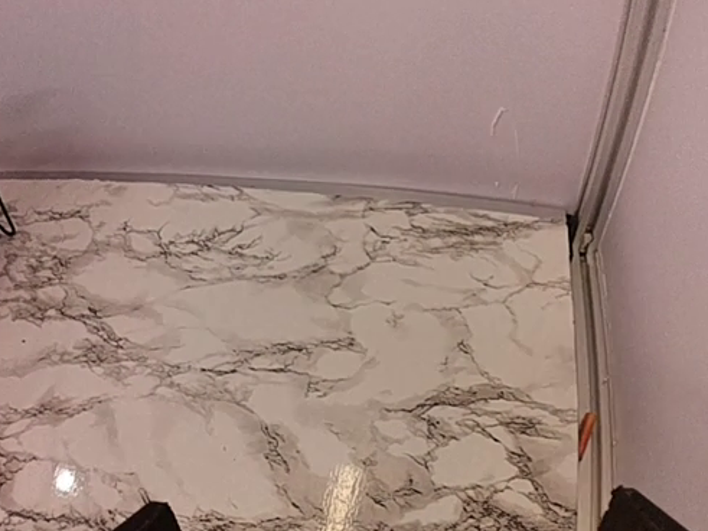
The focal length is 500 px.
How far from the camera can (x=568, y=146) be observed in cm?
44.7

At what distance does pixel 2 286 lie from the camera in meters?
0.464

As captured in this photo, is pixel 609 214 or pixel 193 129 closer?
pixel 609 214

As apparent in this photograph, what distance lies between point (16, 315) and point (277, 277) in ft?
0.932

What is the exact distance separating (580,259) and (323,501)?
345 millimetres

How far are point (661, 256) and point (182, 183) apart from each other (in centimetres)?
49.4

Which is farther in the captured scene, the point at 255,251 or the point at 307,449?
the point at 255,251

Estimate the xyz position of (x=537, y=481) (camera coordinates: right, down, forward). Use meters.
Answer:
(0.122, 0.144, 0.296)

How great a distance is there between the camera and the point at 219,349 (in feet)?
1.282

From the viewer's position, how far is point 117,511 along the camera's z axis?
0.976ft

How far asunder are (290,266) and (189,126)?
220 millimetres

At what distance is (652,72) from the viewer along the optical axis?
0.338 meters

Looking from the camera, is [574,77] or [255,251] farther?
[255,251]

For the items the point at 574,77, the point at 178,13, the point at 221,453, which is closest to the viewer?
the point at 221,453

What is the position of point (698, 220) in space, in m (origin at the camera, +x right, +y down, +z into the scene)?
(0.214, -0.030, 0.257)

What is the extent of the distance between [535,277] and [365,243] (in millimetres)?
159

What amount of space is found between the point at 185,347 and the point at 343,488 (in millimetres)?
179

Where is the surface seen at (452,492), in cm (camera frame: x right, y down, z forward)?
(6.3, 14.8, 29.8)

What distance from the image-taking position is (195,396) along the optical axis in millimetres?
362

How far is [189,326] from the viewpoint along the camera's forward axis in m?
0.409

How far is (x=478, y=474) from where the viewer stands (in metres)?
0.305

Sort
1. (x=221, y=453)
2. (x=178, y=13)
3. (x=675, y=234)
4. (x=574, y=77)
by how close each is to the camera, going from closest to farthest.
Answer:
1. (x=675, y=234)
2. (x=221, y=453)
3. (x=574, y=77)
4. (x=178, y=13)

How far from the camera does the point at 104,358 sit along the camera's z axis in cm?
39.1
